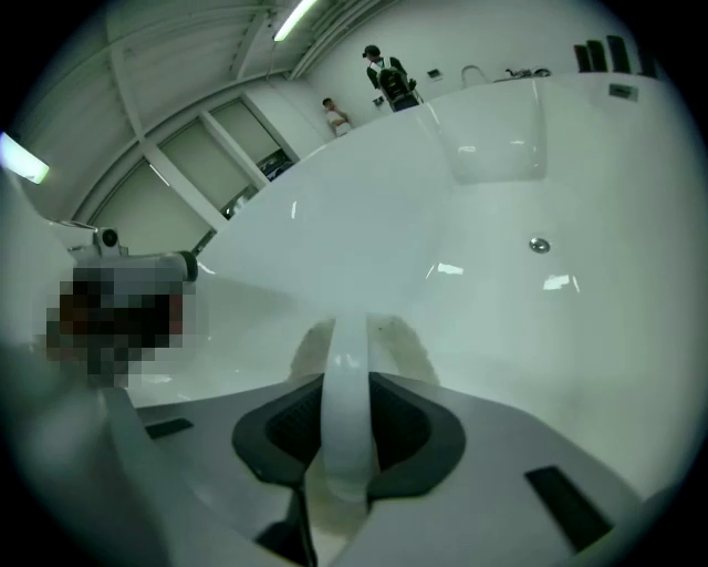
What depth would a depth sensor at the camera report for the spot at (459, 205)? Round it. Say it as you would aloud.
Sixty-one centimetres
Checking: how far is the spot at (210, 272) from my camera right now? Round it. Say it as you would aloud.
Twenty-one centimetres
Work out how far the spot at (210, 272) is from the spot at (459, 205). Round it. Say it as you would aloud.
Eighty-five centimetres
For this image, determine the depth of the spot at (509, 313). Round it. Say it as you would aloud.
Thirty centimetres
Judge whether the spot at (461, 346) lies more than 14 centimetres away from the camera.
Yep
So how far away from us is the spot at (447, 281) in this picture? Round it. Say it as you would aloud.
Forty-five centimetres
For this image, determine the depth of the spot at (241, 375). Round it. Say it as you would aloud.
Twenty-three centimetres
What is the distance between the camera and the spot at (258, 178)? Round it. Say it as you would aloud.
Two hundred five centimetres
